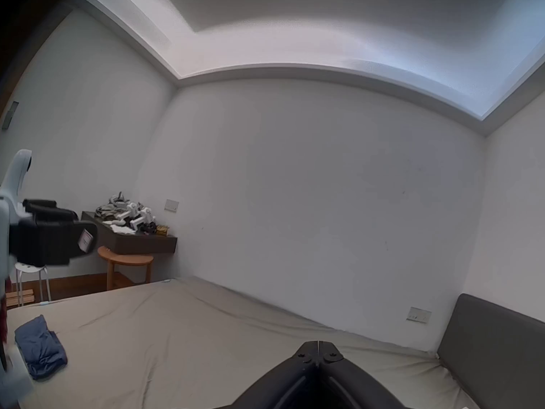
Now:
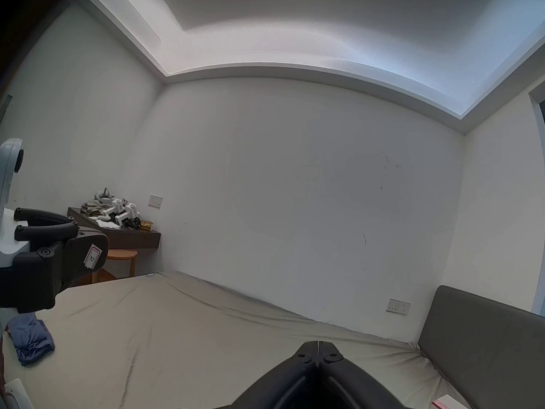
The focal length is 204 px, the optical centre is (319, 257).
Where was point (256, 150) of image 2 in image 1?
[274, 153]
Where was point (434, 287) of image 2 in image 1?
[455, 295]
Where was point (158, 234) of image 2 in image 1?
[175, 239]
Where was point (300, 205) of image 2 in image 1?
[321, 210]
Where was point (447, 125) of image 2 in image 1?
[467, 127]
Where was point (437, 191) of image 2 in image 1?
[459, 196]
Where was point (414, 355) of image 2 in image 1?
[433, 365]
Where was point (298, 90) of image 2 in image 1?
[314, 91]
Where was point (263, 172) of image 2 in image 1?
[282, 176]
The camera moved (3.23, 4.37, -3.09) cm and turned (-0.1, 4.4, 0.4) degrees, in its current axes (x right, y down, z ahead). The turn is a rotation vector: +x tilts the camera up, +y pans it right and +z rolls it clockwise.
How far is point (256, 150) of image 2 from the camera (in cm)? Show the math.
Same point in image 1: (274, 153)
Lens distortion: too large to triangulate
Depth ≈ 137.7 cm
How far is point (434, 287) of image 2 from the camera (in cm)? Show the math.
Same point in image 1: (455, 295)
Lens distortion: too large to triangulate
Depth ≈ 139.4 cm
